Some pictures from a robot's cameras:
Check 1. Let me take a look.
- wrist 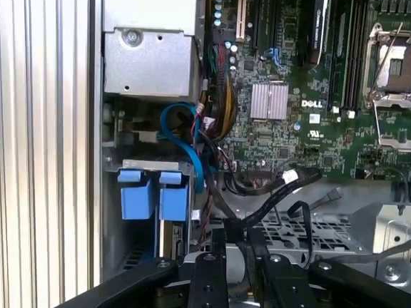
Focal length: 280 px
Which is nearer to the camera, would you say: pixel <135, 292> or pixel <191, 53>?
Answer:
Pixel <135, 292>.
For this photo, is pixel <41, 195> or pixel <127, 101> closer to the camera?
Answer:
Pixel <127, 101>.
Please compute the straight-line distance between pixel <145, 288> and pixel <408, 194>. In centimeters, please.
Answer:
39.6 centimetres.
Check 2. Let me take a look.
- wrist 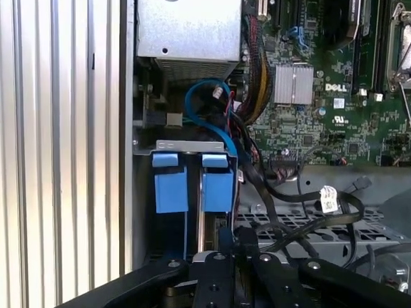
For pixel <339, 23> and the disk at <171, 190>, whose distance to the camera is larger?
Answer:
Pixel <339, 23>.
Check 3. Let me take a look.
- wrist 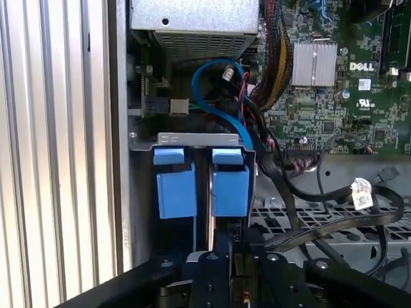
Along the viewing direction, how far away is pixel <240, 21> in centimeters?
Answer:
13.6 centimetres.
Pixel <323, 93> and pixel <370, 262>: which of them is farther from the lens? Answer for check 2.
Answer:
Pixel <323, 93>.
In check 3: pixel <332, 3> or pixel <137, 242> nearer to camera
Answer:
Pixel <137, 242>.
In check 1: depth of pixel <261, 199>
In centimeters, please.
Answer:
36.3 centimetres.
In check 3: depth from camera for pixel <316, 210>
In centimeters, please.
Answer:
30.3 centimetres.
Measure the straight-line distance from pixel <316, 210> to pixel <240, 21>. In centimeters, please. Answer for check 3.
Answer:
23.4 centimetres.
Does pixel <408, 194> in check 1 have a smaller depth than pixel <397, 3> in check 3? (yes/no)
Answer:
No.
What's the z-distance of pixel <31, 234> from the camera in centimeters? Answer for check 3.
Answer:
32.4 centimetres.
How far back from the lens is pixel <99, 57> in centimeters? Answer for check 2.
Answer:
32.9 centimetres.
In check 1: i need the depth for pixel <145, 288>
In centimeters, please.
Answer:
9.8 centimetres.
